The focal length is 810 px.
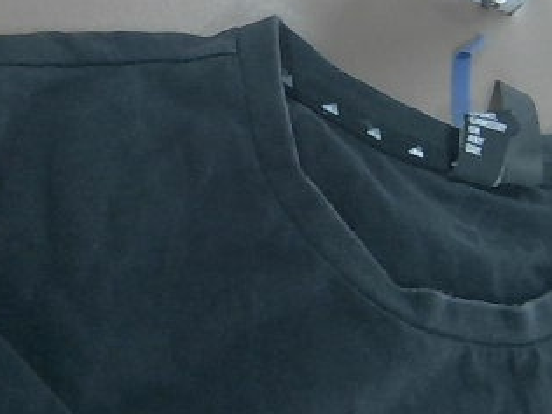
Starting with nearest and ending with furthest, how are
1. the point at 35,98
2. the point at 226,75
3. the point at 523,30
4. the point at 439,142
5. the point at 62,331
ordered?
the point at 62,331 < the point at 35,98 < the point at 226,75 < the point at 439,142 < the point at 523,30

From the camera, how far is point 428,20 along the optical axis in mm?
363

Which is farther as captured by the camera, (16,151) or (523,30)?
(523,30)

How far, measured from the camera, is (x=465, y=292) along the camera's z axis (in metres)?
0.316

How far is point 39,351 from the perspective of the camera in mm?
236

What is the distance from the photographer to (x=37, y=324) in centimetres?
23.9

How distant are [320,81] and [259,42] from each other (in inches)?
1.26

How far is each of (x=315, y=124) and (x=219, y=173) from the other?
4.7 centimetres

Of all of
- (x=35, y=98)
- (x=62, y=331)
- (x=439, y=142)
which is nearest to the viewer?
(x=62, y=331)

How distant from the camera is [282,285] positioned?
0.280 meters

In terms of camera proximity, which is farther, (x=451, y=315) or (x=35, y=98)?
(x=451, y=315)

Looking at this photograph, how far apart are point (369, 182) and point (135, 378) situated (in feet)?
0.390

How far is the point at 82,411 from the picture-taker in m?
0.236

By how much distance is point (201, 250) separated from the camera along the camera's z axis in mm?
272

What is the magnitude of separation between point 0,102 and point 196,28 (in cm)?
8.5

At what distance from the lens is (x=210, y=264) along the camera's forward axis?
0.891ft

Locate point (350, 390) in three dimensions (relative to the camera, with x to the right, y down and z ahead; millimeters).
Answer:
(25, 62, 279)

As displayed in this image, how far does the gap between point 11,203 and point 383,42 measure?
0.576ft

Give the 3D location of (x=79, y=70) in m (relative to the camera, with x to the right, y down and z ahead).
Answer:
(-0.068, -0.047, 0.275)

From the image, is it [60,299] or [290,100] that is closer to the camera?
[60,299]

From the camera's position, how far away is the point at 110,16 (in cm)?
29.0

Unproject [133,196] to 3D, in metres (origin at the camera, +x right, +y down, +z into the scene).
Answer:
(-0.047, -0.003, 0.268)

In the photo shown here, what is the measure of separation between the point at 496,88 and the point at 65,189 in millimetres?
206
